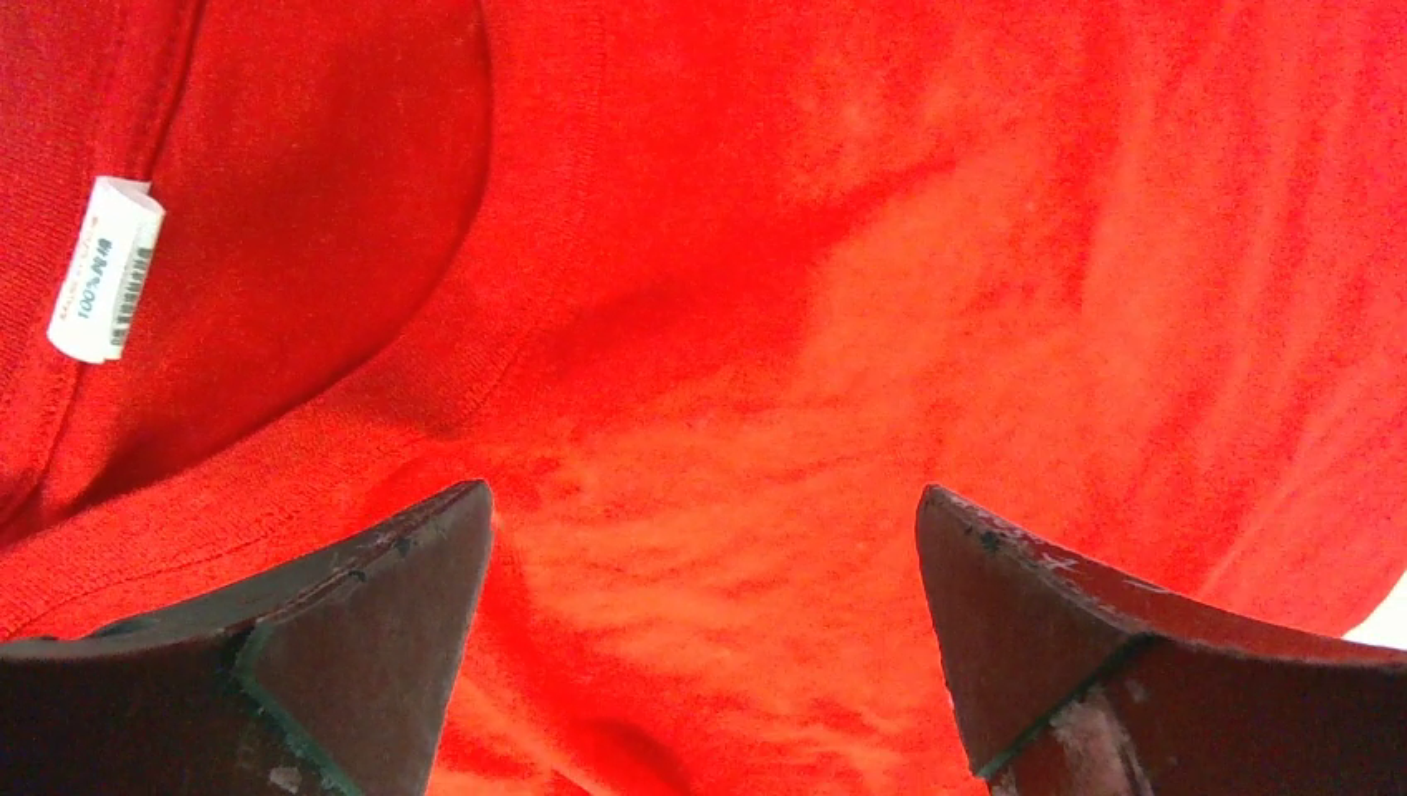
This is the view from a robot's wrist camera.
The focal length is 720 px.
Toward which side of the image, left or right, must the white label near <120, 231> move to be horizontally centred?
right
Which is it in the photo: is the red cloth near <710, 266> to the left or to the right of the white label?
right
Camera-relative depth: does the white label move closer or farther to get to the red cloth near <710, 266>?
farther
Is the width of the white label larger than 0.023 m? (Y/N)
N
